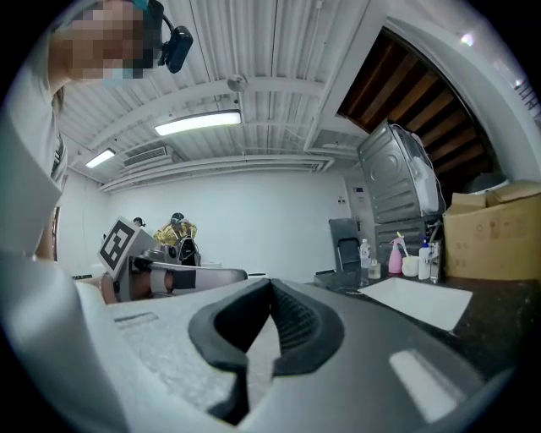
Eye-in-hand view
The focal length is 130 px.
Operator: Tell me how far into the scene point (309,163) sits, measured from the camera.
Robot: 2.45m.
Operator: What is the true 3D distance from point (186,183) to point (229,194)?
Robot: 1.08m.
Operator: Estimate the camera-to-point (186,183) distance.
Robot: 2.49m.
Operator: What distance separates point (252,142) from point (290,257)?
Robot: 2.31m.
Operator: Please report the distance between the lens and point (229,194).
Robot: 2.51m.
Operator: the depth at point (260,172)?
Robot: 2.65m.
